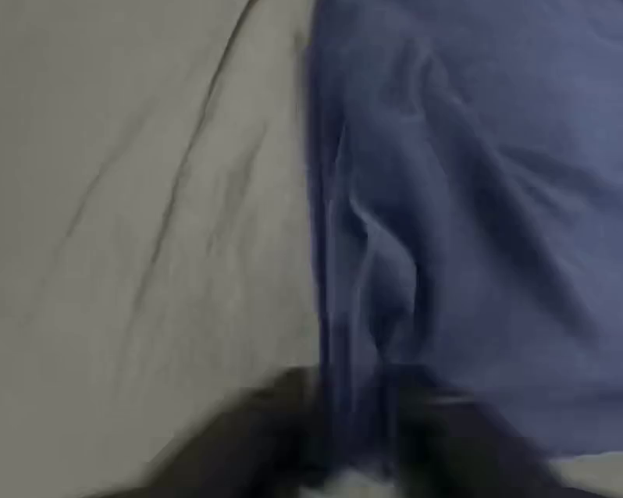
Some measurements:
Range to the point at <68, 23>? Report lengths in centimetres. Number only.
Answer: 15.6
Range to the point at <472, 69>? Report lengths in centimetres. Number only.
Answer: 21.5
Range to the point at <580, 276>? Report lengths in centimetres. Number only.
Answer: 19.6
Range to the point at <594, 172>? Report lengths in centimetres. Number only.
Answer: 21.4
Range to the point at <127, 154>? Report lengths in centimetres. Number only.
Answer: 15.1
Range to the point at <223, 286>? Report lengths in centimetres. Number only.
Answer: 15.2
